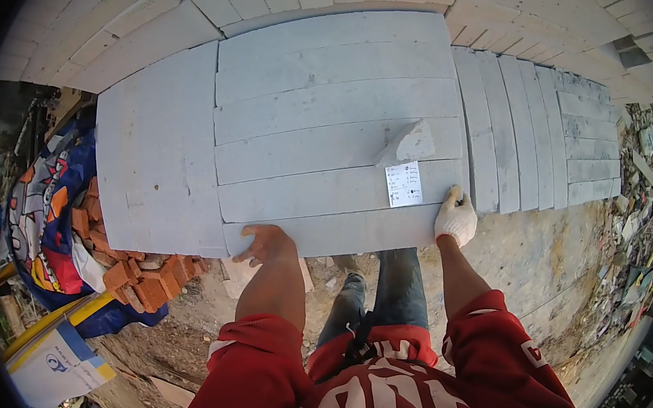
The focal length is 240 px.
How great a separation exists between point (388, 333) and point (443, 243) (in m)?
0.240

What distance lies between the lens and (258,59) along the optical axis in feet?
1.681

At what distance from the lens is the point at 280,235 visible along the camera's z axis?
0.557 m

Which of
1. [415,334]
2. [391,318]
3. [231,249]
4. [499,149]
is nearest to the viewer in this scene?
[415,334]

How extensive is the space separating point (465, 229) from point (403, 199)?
164 millimetres

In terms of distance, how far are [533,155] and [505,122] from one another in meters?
0.183

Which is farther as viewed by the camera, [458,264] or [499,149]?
[499,149]

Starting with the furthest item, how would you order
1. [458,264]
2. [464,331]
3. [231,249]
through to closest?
[231,249]
[458,264]
[464,331]

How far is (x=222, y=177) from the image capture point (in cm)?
58.0

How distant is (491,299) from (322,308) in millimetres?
1353

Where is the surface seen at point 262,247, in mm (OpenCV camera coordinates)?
(-152, 103, 558)

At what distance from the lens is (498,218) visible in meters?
1.234

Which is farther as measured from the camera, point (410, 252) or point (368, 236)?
point (410, 252)

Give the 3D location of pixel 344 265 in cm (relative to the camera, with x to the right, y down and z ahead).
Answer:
(10.0, 34.5, 134.4)

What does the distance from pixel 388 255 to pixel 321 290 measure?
2.810 feet

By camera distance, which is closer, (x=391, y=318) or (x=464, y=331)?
(x=464, y=331)

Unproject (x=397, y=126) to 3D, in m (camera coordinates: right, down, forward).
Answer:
(0.157, -0.175, 0.512)

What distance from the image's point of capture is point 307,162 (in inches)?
21.56

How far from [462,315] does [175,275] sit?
1597 millimetres

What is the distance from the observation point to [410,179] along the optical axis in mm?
525

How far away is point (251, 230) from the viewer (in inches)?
22.15

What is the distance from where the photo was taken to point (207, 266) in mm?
1542

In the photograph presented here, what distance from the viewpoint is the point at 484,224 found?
1.270 meters
